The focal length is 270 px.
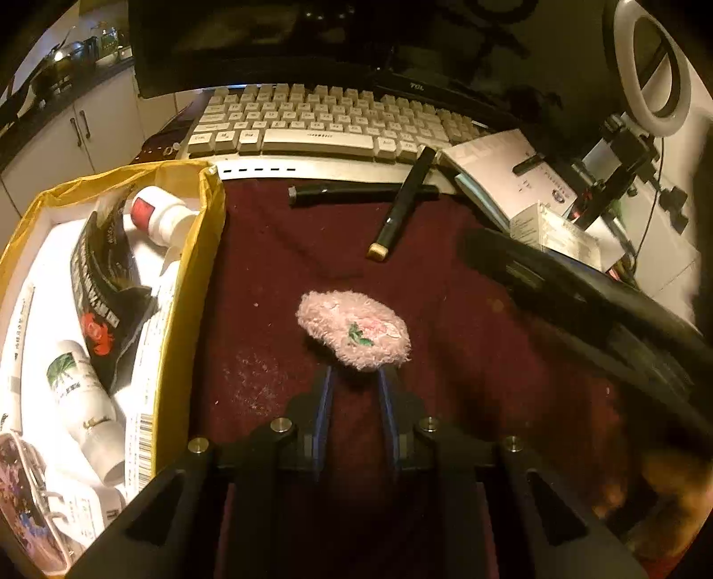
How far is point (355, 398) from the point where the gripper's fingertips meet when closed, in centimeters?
2.0

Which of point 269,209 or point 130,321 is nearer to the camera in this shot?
point 130,321

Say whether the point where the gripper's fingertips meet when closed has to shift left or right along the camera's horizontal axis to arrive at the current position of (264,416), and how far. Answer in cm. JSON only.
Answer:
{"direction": "left", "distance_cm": 4.6}

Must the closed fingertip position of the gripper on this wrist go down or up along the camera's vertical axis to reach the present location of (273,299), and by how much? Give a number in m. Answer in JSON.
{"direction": "up", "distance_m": 0.035}

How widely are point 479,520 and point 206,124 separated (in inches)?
13.02

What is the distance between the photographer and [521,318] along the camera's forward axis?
0.194 metres

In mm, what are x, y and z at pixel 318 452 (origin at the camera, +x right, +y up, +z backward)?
(-11, -44, -71)

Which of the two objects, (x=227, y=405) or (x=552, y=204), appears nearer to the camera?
(x=227, y=405)

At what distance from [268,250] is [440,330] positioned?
0.126 m

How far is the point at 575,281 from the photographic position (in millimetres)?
64

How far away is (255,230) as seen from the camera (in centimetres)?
18.3

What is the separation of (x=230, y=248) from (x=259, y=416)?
0.111 meters

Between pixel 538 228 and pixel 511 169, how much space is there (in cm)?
13.1

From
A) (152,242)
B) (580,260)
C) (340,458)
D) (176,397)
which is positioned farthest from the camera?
(580,260)

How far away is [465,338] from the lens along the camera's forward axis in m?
0.173

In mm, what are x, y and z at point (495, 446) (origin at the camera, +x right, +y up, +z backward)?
(44, -46, -69)

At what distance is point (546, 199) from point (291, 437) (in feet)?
1.143

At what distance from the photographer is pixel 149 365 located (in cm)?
9.1

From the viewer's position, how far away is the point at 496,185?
235 mm

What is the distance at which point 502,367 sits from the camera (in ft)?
0.550

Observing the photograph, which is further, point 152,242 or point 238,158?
point 238,158

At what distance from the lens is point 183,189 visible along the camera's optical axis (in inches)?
6.34

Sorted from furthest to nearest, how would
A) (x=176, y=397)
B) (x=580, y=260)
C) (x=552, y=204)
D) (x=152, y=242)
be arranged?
(x=552, y=204) > (x=580, y=260) > (x=152, y=242) > (x=176, y=397)

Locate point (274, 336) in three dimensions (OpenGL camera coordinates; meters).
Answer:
(-0.045, -0.020, -0.148)

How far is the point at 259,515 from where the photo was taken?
0.044 m

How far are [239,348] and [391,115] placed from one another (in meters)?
0.287

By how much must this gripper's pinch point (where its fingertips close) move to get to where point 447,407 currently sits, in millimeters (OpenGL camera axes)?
(54, -29, -16)
